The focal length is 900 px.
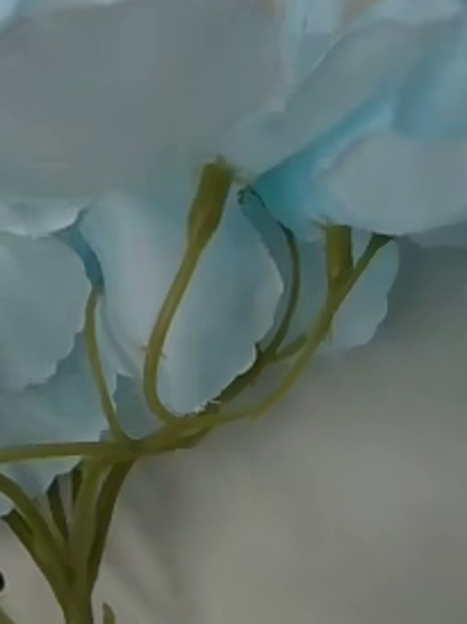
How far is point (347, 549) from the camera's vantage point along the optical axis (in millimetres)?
162

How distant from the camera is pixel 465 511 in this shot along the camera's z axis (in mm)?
162

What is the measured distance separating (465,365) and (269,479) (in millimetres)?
42

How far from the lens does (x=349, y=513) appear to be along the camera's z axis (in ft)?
0.536

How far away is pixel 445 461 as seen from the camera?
16.4 centimetres

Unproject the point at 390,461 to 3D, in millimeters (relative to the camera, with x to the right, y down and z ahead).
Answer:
(29, 28, 165)

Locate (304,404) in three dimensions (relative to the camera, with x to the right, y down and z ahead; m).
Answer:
(0.013, 0.017, 0.167)

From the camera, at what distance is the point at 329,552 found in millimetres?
162

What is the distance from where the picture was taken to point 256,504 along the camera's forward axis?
0.165 meters

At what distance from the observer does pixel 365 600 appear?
0.160 meters

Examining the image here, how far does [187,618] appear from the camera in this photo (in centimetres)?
16.2

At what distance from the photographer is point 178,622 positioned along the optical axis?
0.530 feet

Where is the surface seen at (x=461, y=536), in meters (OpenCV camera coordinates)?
(0.042, 0.041, 0.161)
